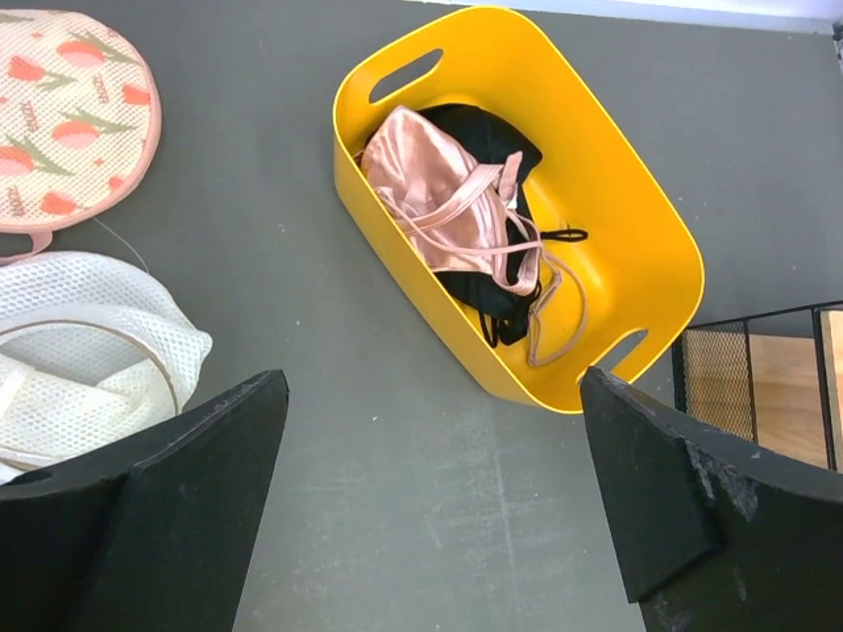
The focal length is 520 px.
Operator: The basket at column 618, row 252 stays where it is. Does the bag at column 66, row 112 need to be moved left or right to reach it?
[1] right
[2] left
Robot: 1
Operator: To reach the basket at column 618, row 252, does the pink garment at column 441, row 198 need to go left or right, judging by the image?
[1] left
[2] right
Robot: 2
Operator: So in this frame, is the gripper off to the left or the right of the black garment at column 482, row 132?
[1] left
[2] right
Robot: 1
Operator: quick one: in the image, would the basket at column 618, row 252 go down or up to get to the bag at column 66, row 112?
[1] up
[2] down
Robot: 1
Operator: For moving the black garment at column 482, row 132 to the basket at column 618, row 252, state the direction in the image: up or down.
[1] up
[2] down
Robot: 2
